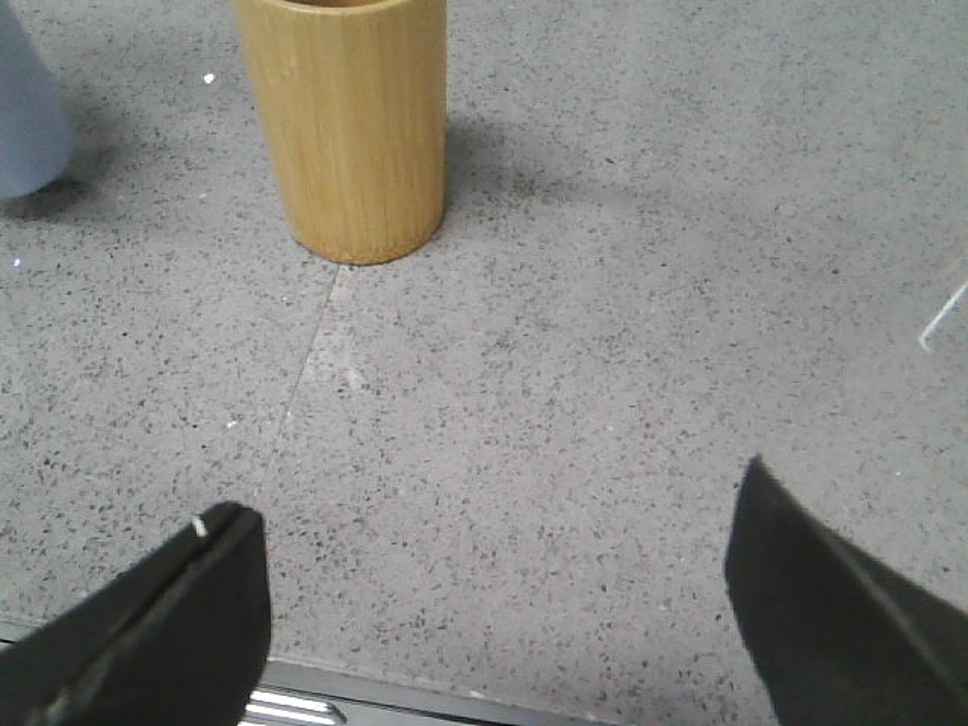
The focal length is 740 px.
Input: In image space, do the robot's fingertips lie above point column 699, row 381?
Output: No.
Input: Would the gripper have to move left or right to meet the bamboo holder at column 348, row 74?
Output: Left.
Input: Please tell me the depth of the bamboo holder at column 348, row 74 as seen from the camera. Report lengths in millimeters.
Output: 269 mm.
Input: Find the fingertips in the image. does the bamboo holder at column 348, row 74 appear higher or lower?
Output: Higher.
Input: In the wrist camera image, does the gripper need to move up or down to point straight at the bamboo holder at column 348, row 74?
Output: Up.
